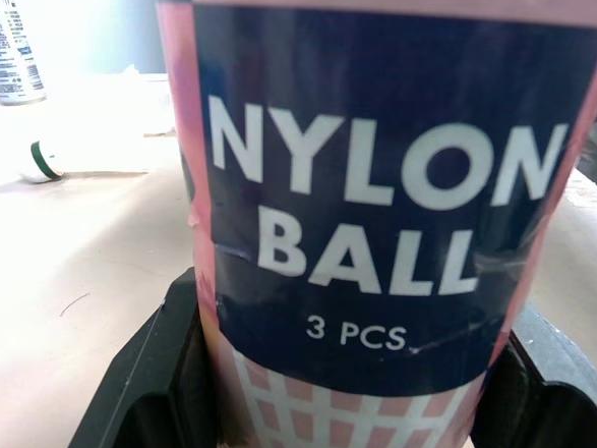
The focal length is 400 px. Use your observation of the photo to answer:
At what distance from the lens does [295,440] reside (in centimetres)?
6.2

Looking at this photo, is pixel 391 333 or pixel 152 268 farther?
pixel 152 268

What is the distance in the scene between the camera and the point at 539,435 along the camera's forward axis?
0.06 m

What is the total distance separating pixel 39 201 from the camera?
23.9cm

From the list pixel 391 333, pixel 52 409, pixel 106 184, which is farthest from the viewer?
pixel 106 184

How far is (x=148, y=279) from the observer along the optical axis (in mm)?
159

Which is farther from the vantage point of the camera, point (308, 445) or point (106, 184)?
point (106, 184)

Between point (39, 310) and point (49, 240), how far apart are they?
0.06 m

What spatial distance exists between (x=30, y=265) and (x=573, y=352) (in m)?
0.20

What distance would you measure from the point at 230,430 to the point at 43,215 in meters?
0.20

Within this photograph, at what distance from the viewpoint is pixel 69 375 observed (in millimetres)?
118

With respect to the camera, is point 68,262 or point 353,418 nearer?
point 353,418

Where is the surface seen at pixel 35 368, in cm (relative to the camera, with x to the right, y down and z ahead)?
(-8.0, 4.4, 12.1)

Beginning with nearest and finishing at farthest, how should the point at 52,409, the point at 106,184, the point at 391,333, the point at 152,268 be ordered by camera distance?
the point at 391,333 → the point at 52,409 → the point at 152,268 → the point at 106,184

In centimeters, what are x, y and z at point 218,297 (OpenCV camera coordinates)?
(-1.2, 1.1, 6.0)

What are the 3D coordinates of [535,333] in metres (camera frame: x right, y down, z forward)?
(0.040, 0.018, 0.065)

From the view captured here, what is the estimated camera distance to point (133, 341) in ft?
0.21

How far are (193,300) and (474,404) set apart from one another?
0.169 ft

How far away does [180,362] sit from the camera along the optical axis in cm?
6.1

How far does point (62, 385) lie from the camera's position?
11.4 cm

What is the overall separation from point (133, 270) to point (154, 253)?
0.01m

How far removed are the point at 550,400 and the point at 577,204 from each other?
17.9 centimetres

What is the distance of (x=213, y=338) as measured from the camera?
0.213ft
